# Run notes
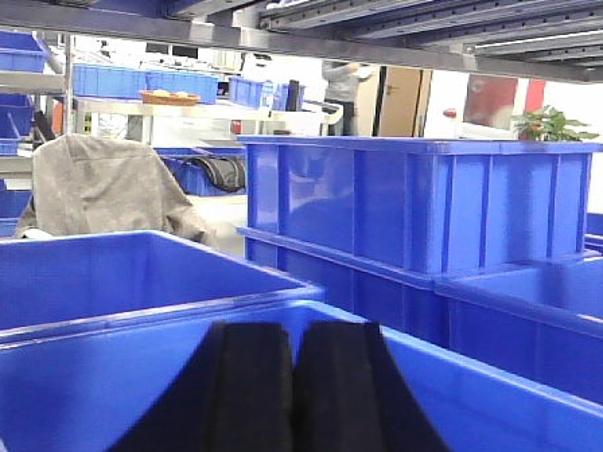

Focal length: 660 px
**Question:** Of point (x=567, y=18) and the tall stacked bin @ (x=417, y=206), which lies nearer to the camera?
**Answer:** the tall stacked bin @ (x=417, y=206)

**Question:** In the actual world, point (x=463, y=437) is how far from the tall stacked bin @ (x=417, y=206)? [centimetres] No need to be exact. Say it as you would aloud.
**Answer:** thirty-six centimetres

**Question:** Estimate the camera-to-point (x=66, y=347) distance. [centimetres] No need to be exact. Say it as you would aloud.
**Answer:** fifty centimetres

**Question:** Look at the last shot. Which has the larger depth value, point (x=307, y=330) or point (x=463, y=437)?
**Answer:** point (x=463, y=437)

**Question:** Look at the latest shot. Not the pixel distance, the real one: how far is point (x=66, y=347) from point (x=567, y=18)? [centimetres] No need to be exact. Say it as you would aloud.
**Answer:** seventy-seven centimetres

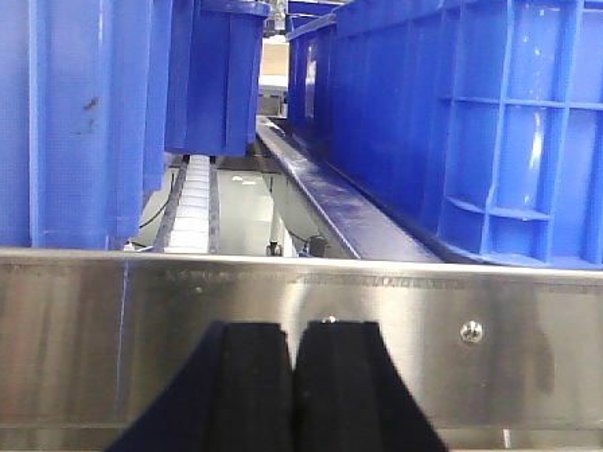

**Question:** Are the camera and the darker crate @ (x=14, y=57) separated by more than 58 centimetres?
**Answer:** no

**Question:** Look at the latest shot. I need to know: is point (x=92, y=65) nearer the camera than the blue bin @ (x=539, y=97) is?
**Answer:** yes

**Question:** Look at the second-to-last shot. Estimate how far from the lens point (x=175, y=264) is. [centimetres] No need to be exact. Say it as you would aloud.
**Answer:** ninety-three centimetres

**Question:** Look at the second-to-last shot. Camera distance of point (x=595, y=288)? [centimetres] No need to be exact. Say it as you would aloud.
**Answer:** eighty-seven centimetres

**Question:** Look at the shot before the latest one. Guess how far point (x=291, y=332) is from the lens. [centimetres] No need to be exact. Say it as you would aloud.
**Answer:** sixty-five centimetres

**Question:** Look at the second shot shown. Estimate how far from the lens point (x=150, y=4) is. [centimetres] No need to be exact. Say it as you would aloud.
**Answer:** thirty centimetres

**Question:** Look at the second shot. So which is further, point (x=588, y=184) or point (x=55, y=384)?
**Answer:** point (x=588, y=184)

